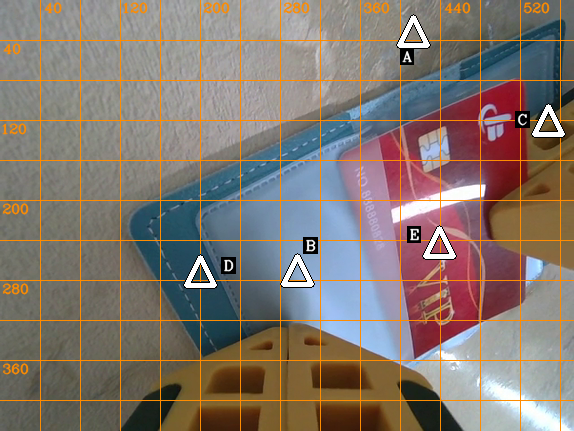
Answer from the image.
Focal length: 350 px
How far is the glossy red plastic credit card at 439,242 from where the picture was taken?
Approx. 0.108 m
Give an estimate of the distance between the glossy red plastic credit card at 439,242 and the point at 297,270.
Approx. 0.048 m
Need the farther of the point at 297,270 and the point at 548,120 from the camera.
The point at 548,120
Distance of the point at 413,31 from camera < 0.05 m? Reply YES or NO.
NO
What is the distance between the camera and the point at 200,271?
Approx. 0.079 m
